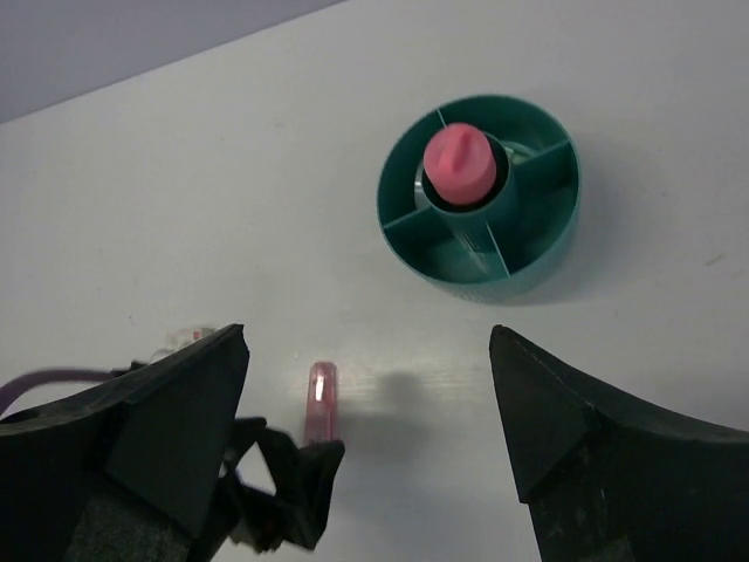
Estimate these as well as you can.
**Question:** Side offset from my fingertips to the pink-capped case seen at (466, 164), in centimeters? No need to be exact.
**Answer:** 5 cm right

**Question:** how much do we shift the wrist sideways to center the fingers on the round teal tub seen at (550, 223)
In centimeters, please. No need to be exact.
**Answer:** 14 cm right

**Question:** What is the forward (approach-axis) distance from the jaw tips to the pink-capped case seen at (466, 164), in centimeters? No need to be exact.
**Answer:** around 15 cm

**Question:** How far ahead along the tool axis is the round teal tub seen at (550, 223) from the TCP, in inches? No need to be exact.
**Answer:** around 8 in

